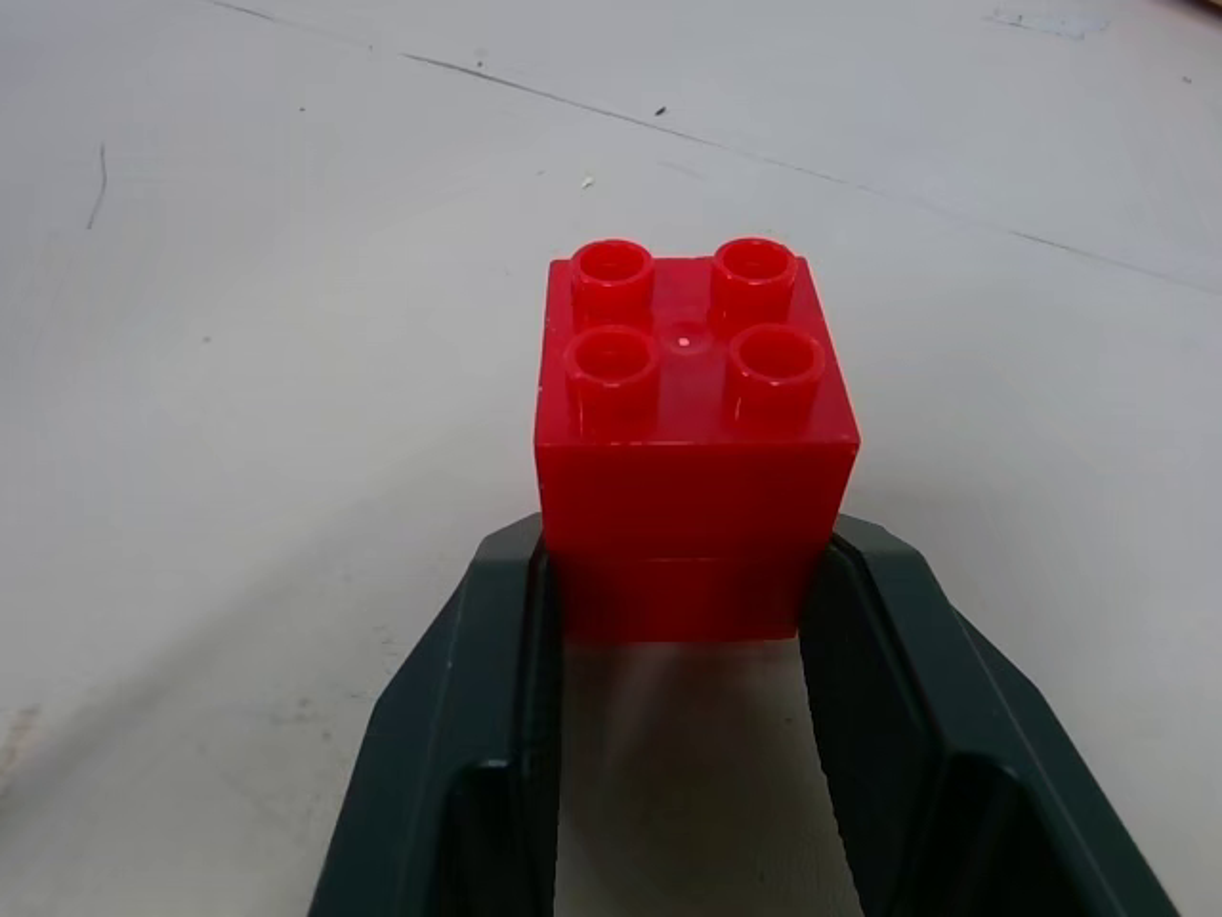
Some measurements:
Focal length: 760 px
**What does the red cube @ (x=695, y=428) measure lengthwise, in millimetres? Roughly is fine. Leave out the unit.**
47

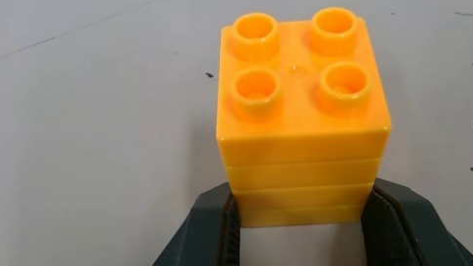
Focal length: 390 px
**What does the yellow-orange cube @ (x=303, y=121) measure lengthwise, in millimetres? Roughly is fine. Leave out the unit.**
48

